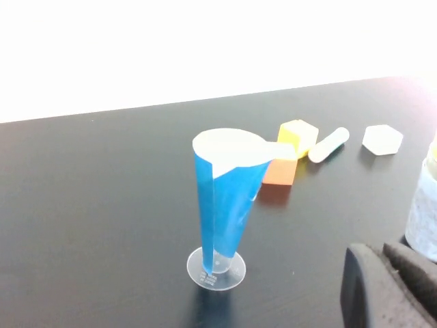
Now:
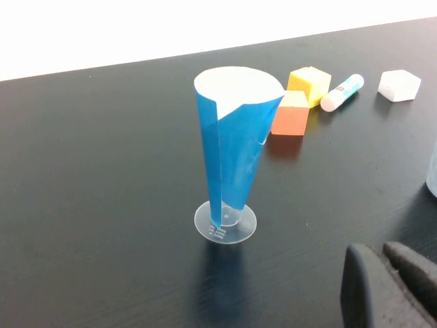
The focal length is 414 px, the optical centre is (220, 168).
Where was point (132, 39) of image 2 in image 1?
[134, 86]
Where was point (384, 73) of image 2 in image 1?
[368, 127]
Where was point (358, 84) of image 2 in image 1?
[344, 137]
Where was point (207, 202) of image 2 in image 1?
[200, 248]
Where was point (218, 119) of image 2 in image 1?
[214, 178]
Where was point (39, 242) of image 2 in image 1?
[39, 284]
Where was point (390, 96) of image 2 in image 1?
[374, 149]
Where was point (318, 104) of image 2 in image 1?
[306, 155]
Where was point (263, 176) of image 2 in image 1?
[253, 224]
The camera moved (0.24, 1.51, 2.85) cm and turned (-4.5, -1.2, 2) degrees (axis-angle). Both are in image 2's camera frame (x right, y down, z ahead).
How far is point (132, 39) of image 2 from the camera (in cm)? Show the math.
Same point in image 1: (134, 86)
Lens distortion: small
With the camera's turn undone = (134, 86) rotated by (4.5, 1.2, -2) degrees = (138, 55)
Disparity in y = 55 - 39 = 16 px
Pixels from centre = 55 - 168 = -113 px
Depth = (focal length * move down - pixels from centre * move ahead) / disparity = (414 * 1.51 - (-113) * 2.85) / 16 = (625.14 - (-322.05)) / 16 = 947.19 / 16 = 59.2 cm
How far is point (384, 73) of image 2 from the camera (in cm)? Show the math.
Same point in image 1: (368, 127)
Lens distortion: small
With the camera's turn undone = (368, 127) rotated by (4.5, 1.2, -2) degrees = (377, 88)
Disparity in y = 88 - 73 = 15 px
Pixels from centre = 88 - 168 = -80 px
Depth = (focal length * move down - pixels from centre * move ahead) / disparity = (414 * 1.51 - (-80) * 2.85) / 15 = (625.14 - (-228)) / 15 = 853.14 / 15 = 56.9 cm
